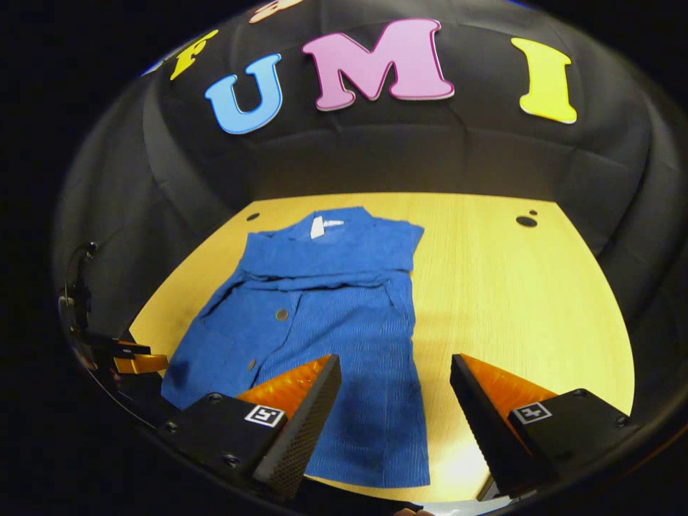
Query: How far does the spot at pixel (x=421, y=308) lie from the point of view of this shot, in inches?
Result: Approximately 11.9 inches
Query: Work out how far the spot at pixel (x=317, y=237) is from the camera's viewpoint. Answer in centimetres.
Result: Approximately 52.4 centimetres
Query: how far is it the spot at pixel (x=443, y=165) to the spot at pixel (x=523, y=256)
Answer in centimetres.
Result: Approximately 34.4 centimetres
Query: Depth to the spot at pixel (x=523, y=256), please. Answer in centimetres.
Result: Approximately 33.3 centimetres
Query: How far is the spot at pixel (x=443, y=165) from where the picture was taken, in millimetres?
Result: Approximately 518 millimetres
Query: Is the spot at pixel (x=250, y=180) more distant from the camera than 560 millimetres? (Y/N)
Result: Y
